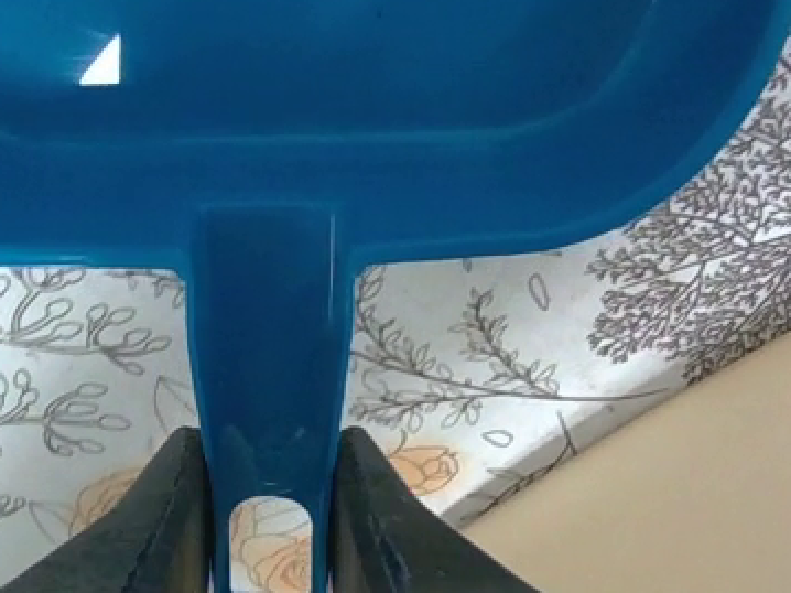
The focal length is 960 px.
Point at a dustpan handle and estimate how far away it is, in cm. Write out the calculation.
Location: (269, 281)
Edges: (206, 453), (336, 453)
Size in pixels = 336 - 206 = 130 px
Real size ≈ 1.7 cm
Distance = focal length × real size / size in pixels = 960 × 1.7 / 130 = 12.6 cm
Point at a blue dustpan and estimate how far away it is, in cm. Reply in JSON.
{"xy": [146, 27], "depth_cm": 12.7}
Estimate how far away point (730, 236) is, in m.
0.172
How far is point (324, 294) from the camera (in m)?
0.121
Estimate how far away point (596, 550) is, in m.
0.189
